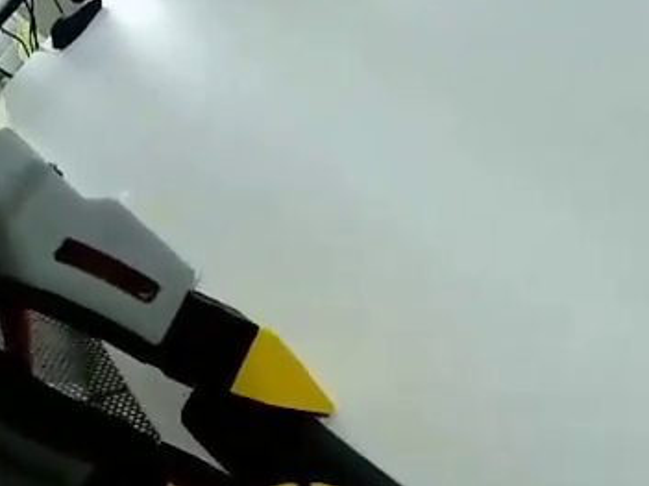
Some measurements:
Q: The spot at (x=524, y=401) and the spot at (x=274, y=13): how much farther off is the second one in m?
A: 0.136m
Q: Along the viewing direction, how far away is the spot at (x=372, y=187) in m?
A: 0.172m
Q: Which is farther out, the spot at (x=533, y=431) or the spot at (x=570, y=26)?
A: the spot at (x=570, y=26)
